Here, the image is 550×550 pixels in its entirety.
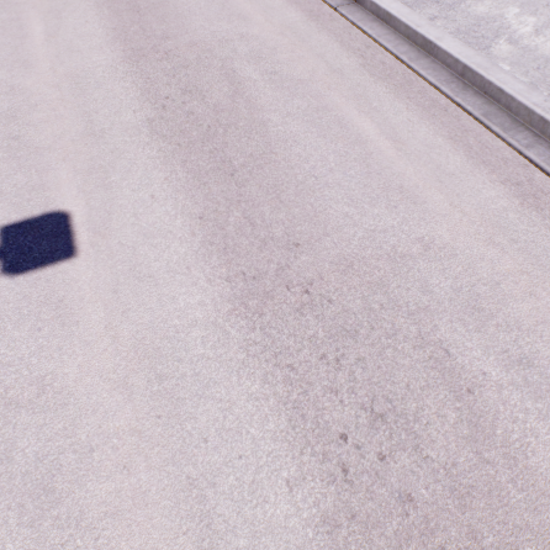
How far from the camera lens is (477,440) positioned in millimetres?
3064

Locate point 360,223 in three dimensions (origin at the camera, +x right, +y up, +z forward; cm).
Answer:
(89, 55, 426)

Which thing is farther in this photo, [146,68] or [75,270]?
[146,68]

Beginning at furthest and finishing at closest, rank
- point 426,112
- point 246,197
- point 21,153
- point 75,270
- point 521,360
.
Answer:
point 426,112, point 21,153, point 246,197, point 75,270, point 521,360

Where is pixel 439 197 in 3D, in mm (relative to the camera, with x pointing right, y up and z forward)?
(1799, 858, 4502)

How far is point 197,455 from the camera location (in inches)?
115

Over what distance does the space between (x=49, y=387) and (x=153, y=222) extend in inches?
75.4

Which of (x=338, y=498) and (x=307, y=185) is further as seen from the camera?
(x=307, y=185)

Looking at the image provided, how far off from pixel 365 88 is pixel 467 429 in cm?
467

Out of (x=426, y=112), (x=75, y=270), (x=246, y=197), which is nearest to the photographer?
(x=75, y=270)

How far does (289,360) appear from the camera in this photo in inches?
132

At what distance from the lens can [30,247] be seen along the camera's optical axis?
3.96m

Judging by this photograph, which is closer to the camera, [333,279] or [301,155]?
[333,279]

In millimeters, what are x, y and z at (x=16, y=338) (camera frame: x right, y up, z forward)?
(-2326, -568, 3383)

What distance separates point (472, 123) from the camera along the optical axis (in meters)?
5.28

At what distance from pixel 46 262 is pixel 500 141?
5.47 meters

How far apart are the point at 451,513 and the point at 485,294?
1902 mm

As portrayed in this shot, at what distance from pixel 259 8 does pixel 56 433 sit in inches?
303

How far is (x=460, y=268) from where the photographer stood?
396 centimetres

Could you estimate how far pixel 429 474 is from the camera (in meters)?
2.92

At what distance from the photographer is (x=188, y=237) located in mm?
4097

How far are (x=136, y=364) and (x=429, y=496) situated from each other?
241 cm

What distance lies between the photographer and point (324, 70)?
601 cm
